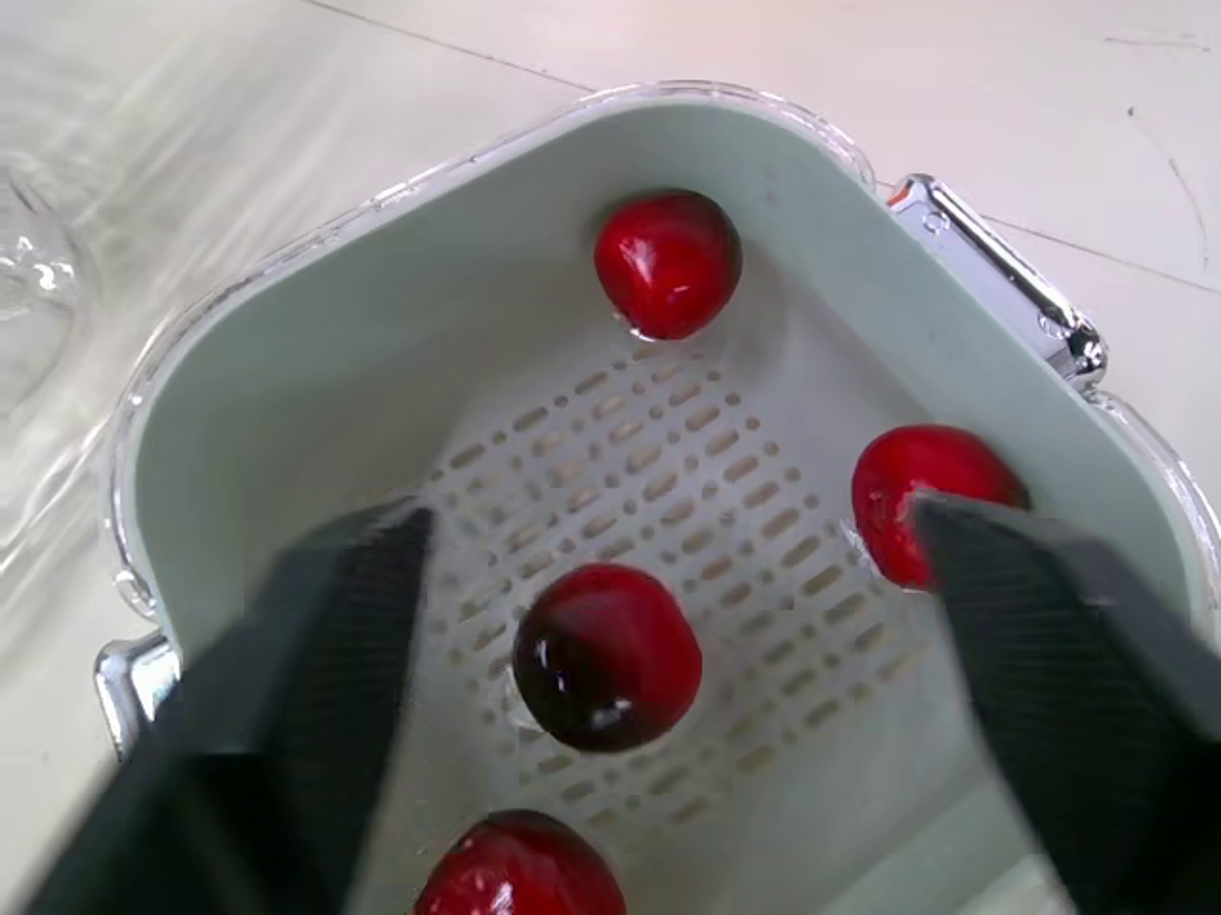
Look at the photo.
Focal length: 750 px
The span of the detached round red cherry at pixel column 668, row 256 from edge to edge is 30 mm.
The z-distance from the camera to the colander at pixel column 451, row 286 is 160 mm.
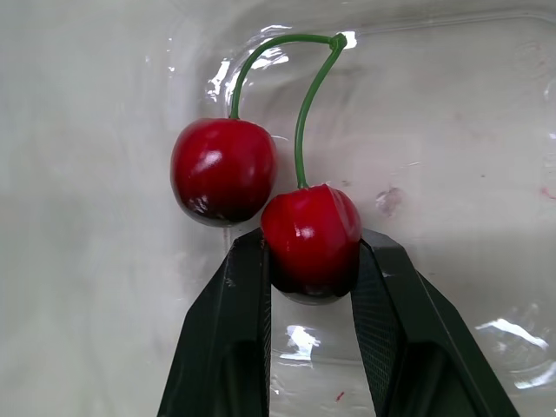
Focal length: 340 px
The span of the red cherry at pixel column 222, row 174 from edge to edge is 28 mm.
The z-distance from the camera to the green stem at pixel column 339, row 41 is 94 mm.
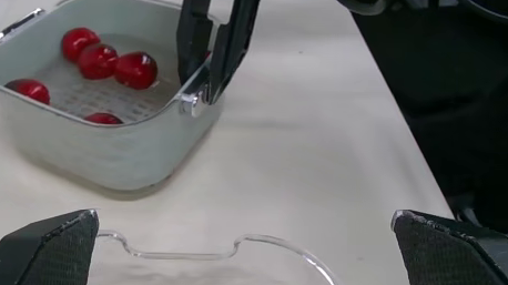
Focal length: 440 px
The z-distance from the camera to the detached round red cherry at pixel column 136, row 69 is 324 mm.
